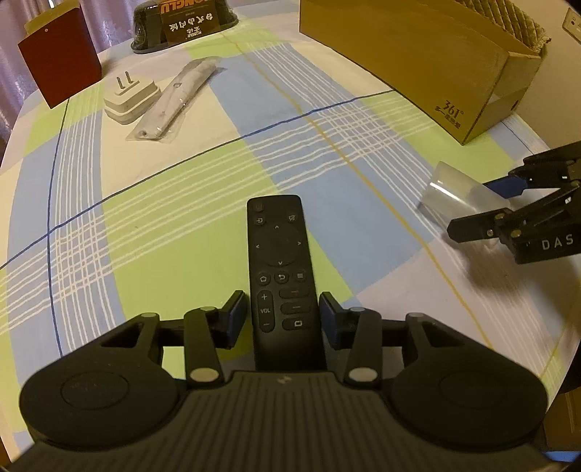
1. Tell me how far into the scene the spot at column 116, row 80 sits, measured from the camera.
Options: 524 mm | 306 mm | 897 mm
306 mm
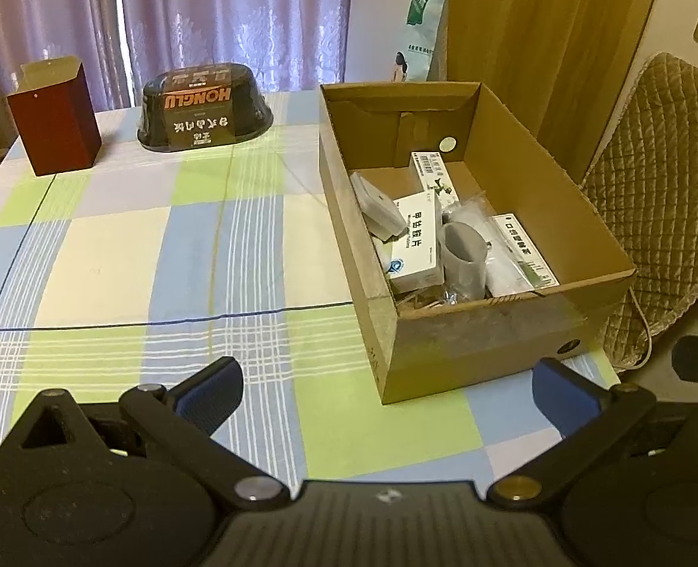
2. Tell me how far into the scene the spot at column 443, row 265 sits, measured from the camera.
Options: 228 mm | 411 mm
411 mm
